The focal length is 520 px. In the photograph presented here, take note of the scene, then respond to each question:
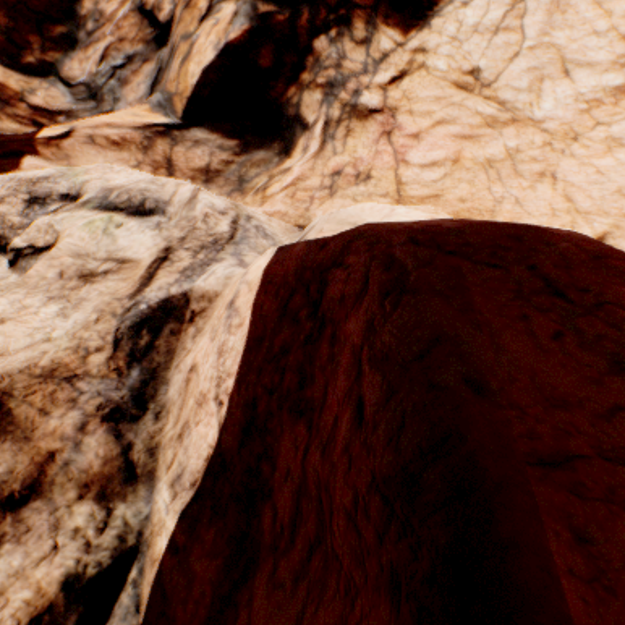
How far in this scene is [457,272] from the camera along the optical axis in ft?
6.54

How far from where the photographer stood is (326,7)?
14316 mm

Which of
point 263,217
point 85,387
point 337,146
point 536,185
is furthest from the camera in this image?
point 337,146

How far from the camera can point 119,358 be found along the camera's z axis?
174 inches

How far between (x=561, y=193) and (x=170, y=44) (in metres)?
12.6

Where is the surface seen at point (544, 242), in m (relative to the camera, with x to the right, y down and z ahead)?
(1.03, -0.31, 2.18)

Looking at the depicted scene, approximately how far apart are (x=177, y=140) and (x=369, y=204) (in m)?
10.9

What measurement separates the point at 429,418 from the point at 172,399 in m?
3.23

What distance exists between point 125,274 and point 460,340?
158 inches

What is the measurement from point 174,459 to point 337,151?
1047 cm

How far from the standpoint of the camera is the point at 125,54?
59.6 ft

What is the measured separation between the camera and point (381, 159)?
12432mm

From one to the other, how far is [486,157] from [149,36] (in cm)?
1203

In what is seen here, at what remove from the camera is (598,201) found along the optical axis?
398 inches

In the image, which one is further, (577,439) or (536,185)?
(536,185)

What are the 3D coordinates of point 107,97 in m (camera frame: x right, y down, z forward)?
(-6.52, -7.00, 18.27)

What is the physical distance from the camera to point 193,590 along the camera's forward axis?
8.99 feet

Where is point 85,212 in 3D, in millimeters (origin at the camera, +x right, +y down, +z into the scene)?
(-2450, -1092, 6163)

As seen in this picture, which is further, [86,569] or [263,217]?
[263,217]

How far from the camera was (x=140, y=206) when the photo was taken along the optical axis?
5614 millimetres

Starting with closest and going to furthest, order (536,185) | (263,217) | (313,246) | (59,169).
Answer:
(313,246) → (263,217) → (59,169) → (536,185)

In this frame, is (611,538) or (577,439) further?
(577,439)

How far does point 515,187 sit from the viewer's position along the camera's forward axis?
11.2 metres
